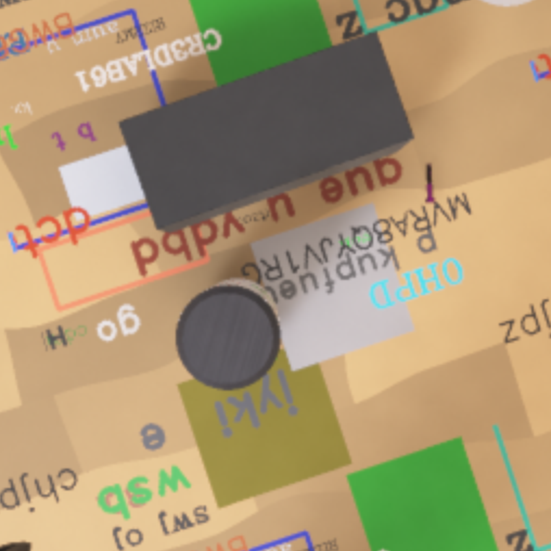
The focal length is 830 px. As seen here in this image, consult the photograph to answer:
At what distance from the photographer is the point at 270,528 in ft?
1.812

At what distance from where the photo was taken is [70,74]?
54.5 cm

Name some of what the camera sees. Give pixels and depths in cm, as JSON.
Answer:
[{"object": "can", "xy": [228, 335], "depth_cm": 41.5}, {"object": "box", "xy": [267, 133], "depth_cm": 47.7}]

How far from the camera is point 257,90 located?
0.477 m

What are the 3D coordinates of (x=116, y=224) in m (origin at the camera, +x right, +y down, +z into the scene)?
(-0.105, -0.034, 0.547)

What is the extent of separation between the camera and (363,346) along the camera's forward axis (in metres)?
0.550

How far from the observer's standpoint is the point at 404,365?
0.551 meters

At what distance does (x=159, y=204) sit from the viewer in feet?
1.567

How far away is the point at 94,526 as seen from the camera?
0.551m

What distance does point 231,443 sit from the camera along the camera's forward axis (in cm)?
55.1
